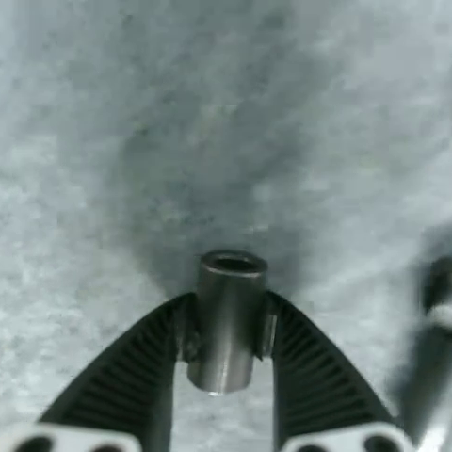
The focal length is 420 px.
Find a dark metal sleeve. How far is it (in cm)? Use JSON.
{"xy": [231, 289], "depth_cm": 10.7}
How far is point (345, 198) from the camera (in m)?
0.115
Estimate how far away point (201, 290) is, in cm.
11.1
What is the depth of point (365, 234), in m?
0.117
